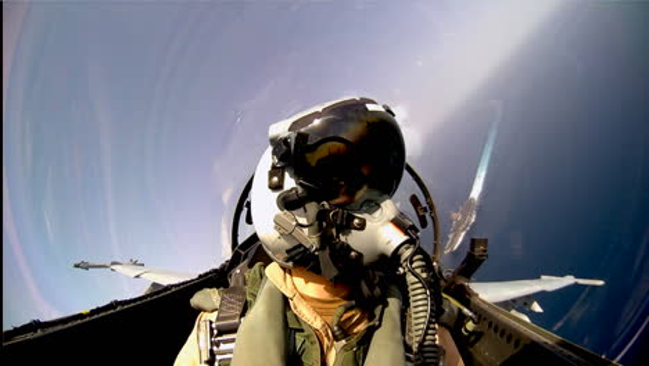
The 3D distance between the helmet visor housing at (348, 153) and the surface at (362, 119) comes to 2.5 in.
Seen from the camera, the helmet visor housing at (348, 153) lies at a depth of 21.1 in.
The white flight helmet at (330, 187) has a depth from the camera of 21.3 in.
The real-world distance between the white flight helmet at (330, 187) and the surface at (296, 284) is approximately 7.9 in.
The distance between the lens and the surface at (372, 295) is 21.7 in.
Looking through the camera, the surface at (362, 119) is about 21.3 in away.
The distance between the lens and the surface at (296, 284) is 23.2 in.
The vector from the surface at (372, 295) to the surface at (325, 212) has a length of 6.8 in.
